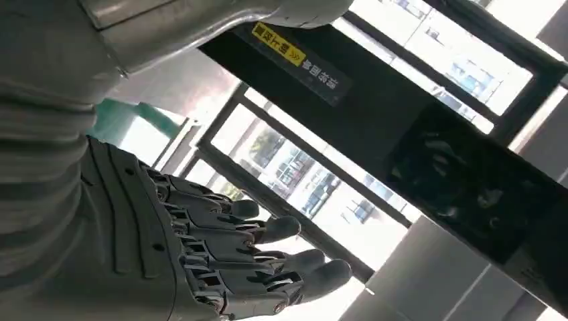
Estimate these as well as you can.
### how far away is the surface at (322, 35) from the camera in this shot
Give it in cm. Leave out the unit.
44.4

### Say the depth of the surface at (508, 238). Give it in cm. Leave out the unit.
41.3

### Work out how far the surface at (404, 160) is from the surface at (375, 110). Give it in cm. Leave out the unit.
8.6

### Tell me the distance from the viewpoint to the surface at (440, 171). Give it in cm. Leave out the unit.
42.2

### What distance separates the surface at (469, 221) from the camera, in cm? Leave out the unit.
42.0

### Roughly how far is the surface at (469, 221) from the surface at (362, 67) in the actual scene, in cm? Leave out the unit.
27.8

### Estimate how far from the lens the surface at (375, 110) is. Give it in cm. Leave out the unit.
43.3

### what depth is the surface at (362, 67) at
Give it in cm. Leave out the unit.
43.5

